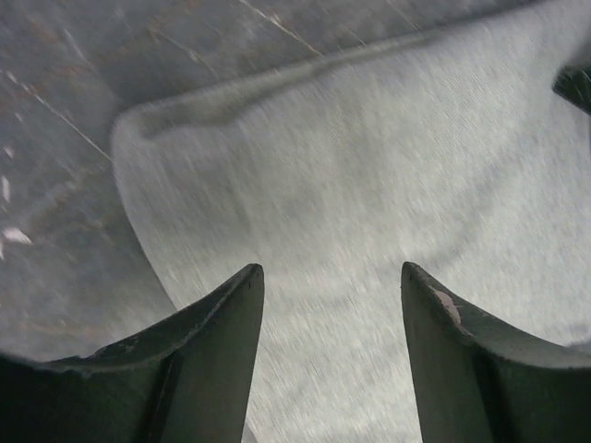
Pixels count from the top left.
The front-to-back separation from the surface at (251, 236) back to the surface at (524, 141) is 43 millimetres.
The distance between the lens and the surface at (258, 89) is 168 millimetres.
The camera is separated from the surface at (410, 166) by 205 millimetres.
